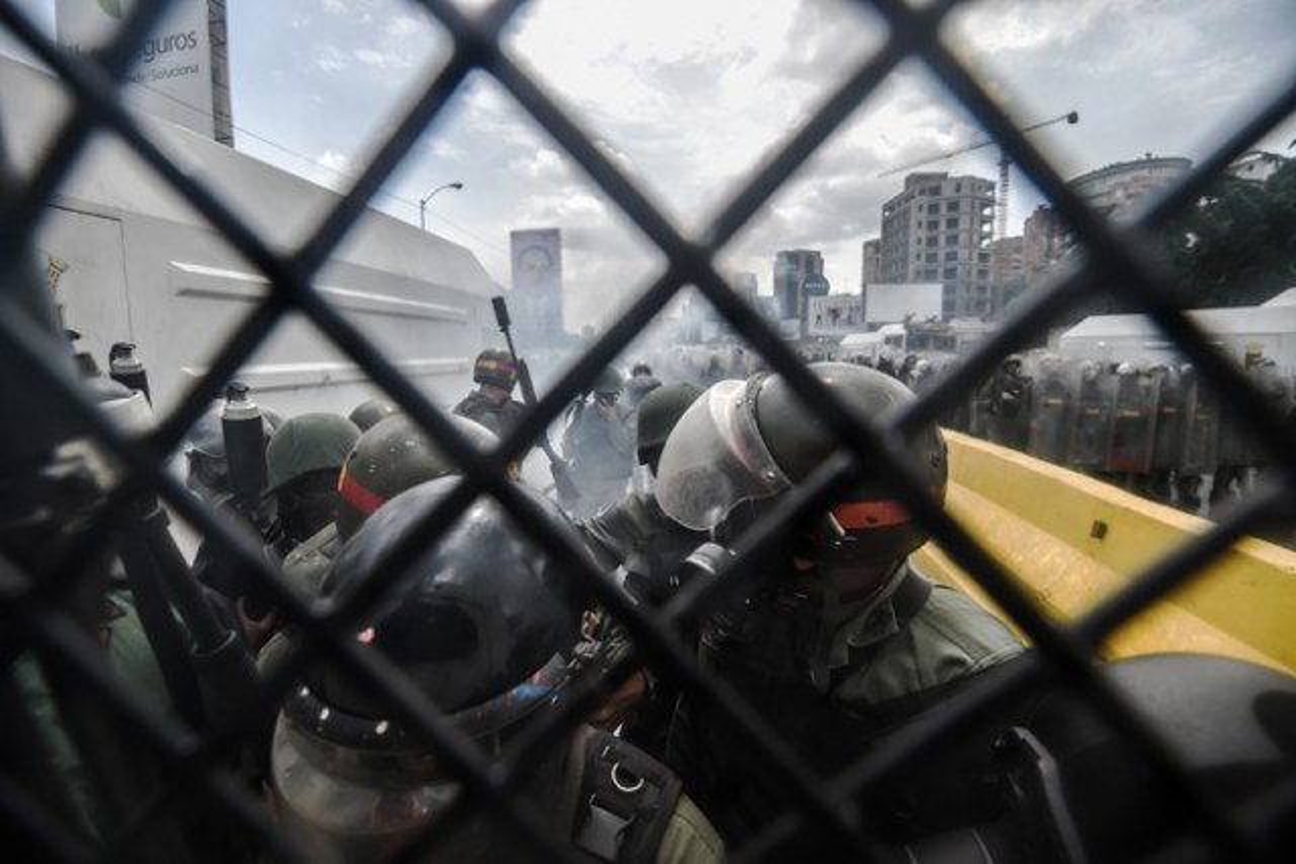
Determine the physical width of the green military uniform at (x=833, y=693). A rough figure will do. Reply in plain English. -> Close to 0.45 meters.
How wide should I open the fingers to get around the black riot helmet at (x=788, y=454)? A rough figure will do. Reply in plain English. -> Somewhere near 0.27 meters.
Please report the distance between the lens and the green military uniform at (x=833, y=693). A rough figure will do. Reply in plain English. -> Its depth is about 1.05 meters.
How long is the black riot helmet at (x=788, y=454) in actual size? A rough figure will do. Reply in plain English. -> About 0.40 meters, I think.
